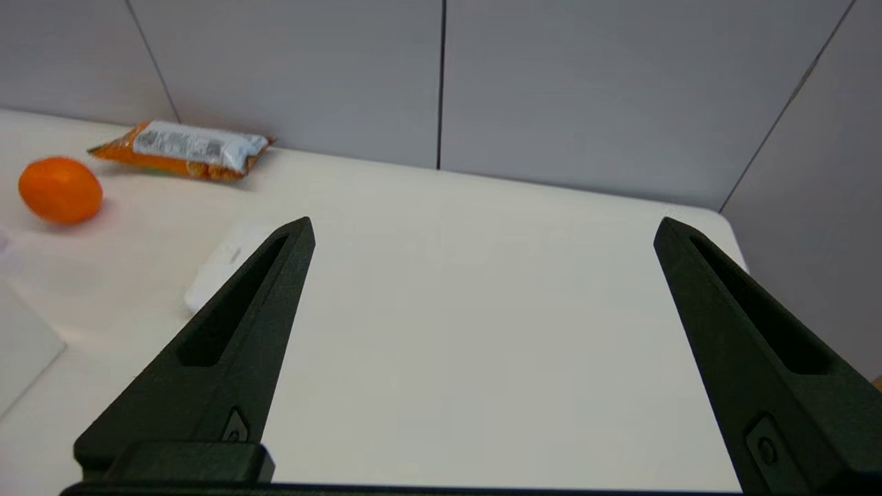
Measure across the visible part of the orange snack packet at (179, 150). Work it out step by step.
True size ≈ 7.4 cm
Edge pixels: (176, 174), (183, 124)
Size in the image = √((183 - 176)² + (174 - 124)²) = 50 px
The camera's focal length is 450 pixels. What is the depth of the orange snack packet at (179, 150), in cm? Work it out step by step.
Distance from the camera = focal length × true size / size in the image = 450 × 7.4 / 50 = 66.6 cm
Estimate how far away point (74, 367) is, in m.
0.433
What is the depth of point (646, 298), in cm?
54.1
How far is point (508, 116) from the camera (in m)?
0.584
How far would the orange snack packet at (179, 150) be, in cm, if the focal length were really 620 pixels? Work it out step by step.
Distance from the camera = focal length × true size / size in the image = 620 × 7.4 / 50 = 91.8 cm
